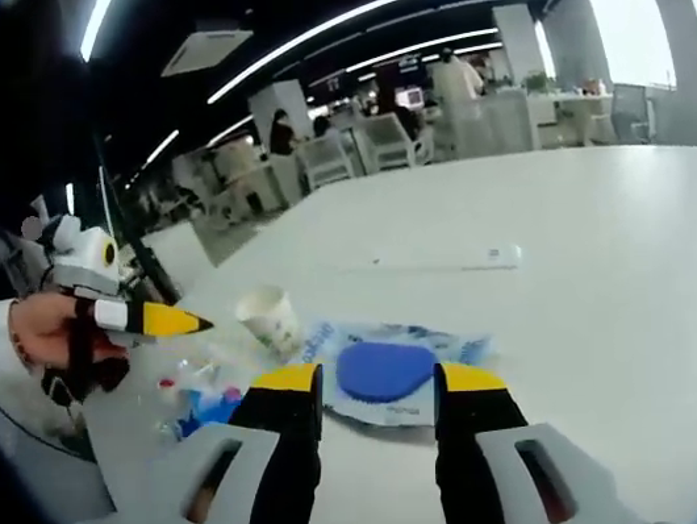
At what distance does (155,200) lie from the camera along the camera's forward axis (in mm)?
4369

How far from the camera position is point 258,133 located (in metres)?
4.955

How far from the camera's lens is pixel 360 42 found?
410.6 cm

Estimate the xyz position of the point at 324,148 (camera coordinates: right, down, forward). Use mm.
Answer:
(-276, -1219, 2820)

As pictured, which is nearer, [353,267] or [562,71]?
[353,267]

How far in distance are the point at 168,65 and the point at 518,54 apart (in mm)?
5603

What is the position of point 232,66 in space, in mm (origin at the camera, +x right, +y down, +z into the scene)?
(-2036, -3180, 3505)

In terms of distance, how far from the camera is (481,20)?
3.310m

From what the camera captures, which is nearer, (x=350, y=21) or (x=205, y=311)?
(x=205, y=311)

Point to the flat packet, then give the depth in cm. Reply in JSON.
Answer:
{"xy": [389, 374], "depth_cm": 25.2}

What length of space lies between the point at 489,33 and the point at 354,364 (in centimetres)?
603.0

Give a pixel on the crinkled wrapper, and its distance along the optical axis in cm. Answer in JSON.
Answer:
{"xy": [205, 412], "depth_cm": 24.6}

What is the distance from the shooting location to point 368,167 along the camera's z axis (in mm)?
3111

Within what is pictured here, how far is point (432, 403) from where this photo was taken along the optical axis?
0.665ft

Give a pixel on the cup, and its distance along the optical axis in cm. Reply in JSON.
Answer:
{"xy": [268, 316], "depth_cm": 31.0}

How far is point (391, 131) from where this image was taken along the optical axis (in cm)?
234.4

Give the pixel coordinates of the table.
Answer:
(620, 287)

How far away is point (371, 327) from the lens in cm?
33.4

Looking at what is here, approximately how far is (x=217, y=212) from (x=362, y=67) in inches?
151.24

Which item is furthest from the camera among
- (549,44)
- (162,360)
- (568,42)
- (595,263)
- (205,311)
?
(549,44)

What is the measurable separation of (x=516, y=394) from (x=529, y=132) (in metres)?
1.373
